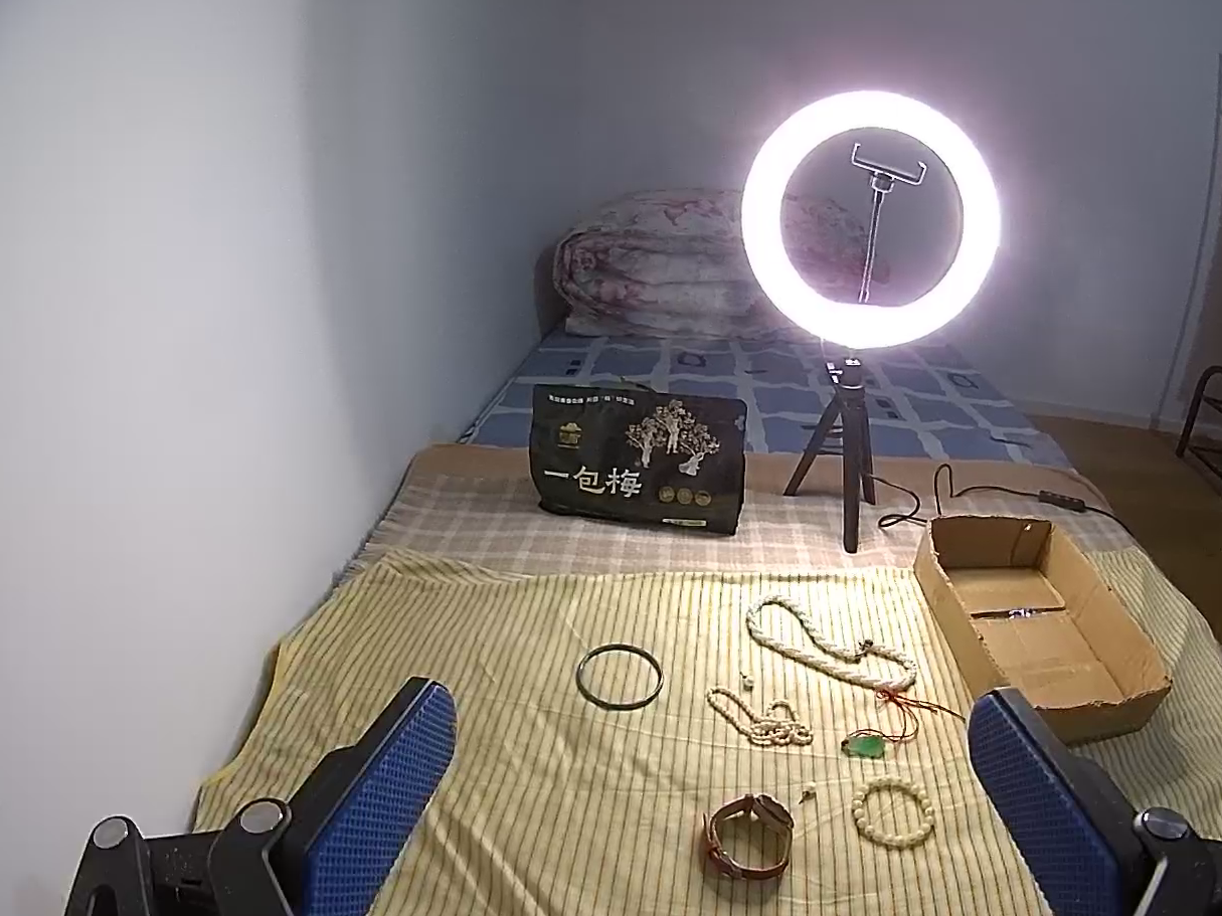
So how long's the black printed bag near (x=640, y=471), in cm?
24.0 cm

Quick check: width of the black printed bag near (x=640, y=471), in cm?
14.8 cm

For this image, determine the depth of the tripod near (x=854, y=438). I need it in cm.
65.7 cm

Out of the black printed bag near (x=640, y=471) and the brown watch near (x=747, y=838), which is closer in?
The brown watch

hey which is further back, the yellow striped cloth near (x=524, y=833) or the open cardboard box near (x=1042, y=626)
The open cardboard box

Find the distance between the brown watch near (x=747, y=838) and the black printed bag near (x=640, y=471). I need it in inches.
15.8 in

